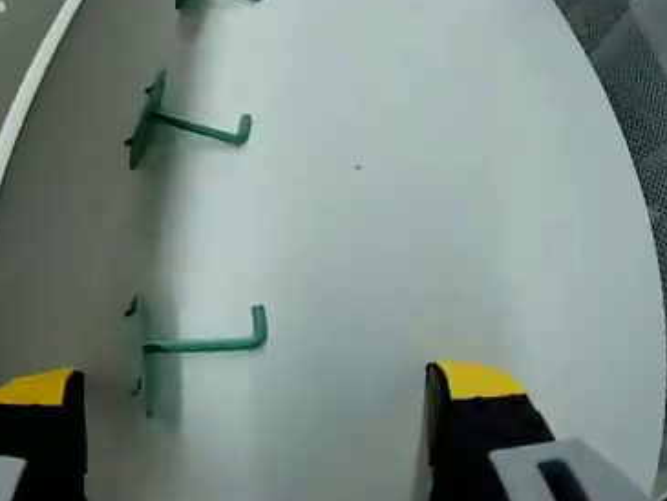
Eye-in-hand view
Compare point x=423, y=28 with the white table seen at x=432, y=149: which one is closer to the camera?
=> The white table seen at x=432, y=149.
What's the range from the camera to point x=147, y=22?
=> Roughly 160 mm from the viewpoint.
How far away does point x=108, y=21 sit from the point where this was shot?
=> 157 mm, roughly.
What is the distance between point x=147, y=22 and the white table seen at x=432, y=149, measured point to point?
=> Straight line: 159 mm.
